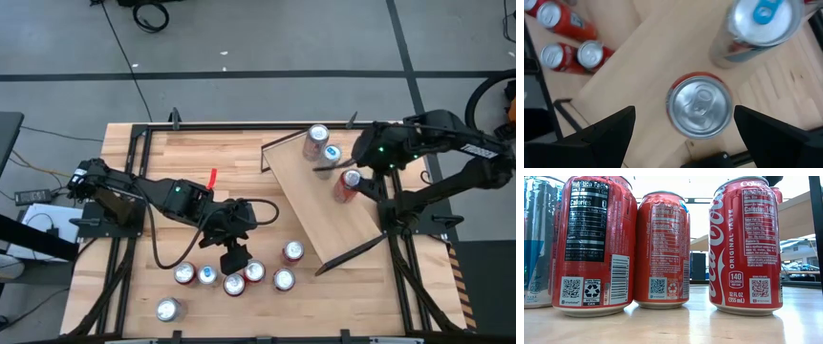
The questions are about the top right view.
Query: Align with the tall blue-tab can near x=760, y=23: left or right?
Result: right
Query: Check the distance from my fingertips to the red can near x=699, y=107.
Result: 0.027 meters
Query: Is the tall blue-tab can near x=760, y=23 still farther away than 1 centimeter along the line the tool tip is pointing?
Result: yes
